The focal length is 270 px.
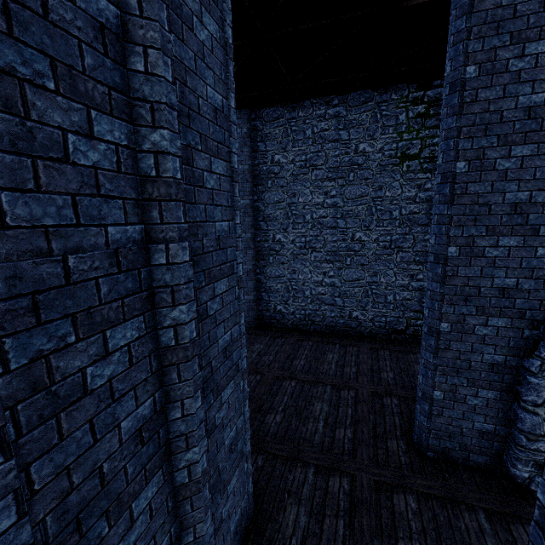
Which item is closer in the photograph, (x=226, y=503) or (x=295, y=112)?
(x=226, y=503)

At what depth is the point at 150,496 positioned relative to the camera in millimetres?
2412

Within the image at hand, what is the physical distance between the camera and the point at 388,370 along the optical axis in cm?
940

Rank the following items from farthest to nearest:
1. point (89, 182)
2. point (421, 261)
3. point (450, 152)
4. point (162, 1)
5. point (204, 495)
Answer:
point (421, 261), point (450, 152), point (204, 495), point (162, 1), point (89, 182)

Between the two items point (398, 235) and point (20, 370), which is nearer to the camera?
point (20, 370)

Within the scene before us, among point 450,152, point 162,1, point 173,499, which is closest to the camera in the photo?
point 162,1

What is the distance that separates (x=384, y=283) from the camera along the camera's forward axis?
37.6 ft

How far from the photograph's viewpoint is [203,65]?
9.64ft

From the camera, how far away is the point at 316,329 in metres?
12.8

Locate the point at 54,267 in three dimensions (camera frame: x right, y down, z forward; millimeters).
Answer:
(-1272, -27, 1587)

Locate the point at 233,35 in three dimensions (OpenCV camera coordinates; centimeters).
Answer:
(-101, -619, 711)

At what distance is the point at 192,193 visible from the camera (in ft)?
9.36

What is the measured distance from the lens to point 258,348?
11.2 m

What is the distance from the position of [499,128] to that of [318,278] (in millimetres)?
8390

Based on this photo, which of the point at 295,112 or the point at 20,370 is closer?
the point at 20,370

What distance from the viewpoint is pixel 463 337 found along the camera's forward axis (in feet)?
17.5

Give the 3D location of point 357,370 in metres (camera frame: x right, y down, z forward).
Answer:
(2.94, 3.39, 9.46)

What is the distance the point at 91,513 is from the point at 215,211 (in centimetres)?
283

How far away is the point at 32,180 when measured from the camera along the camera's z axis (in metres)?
1.48

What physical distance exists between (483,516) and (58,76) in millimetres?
7994

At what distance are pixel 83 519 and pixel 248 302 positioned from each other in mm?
11481

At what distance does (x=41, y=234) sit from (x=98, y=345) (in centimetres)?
80

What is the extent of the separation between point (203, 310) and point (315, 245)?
31.1 feet
